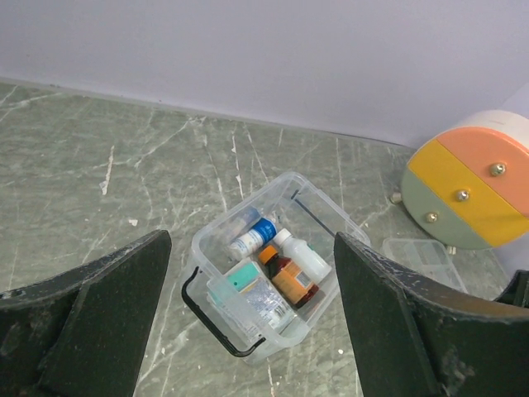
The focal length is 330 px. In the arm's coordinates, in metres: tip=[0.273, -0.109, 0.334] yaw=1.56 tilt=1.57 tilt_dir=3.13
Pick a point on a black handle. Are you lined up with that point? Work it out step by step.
Black handle: at (188, 301)
Where the gripper would land, going straight down: (169, 380)
Offset right in the picture ≈ -0.002 m
Offset up in the picture ≈ 0.070 m
Picture right, in the arm's axes = (cos(yaw), sin(yaw)) = (cos(1.56), sin(1.56)) = (0.011, 1.000)
Picture up, in the arm's axes = (-sin(yaw), cos(yaw)) = (-1.000, 0.011)
Move = offset right × picture right + offset up × picture up = -0.002 × (0.011, 1.000) + 0.070 × (-1.000, 0.011) = (-0.070, -0.001) m
Goal = tip + move = (0.273, -0.109) + (-0.070, -0.001) = (0.203, -0.110) m
Distance to move = √((-0.070)² + (-0.001)²) = 0.070 m
Lined up (within 0.02 m)? 0.070 ≥ 0.02, so no
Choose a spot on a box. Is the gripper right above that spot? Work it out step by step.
Box: at (302, 208)
Where the gripper would land, going straight down: (169, 380)
Offset right in the picture ≈ 0.154 m
Offset up in the picture ≈ 0.250 m
Picture right, in the arm's axes = (cos(yaw), sin(yaw)) = (cos(1.56), sin(1.56)) = (0.011, 1.000)
Picture up, in the arm's axes = (-sin(yaw), cos(yaw)) = (-1.000, 0.011)
Move = offset right × picture right + offset up × picture up = 0.154 × (0.011, 1.000) + 0.250 × (-1.000, 0.011) = (-0.248, 0.157) m
Goal = tip + move = (0.273, -0.109) + (-0.248, 0.157) = (0.025, 0.048) m
Distance to move = √((-0.248)² + 0.157²) = 0.294 m
Lined up (within 0.02 m)? 0.294 ≥ 0.02, so no
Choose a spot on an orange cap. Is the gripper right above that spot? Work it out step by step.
Orange cap: at (267, 254)
Where the gripper would land, going straight down: (169, 380)
Offset right in the picture ≈ 0.108 m
Offset up in the picture ≈ 0.174 m
Picture right, in the arm's axes = (cos(yaw), sin(yaw)) = (cos(1.56), sin(1.56)) = (0.011, 1.000)
Picture up, in the arm's axes = (-sin(yaw), cos(yaw)) = (-1.000, 0.011)
Move = offset right × picture right + offset up × picture up = 0.108 × (0.011, 1.000) + 0.174 × (-1.000, 0.011) = (-0.173, 0.110) m
Goal = tip + move = (0.273, -0.109) + (-0.173, 0.110) = (0.100, 0.001) m
Distance to move = √((-0.173)² + 0.110²) = 0.205 m
Lined up (within 0.02 m)? 0.205 ≥ 0.02, so no
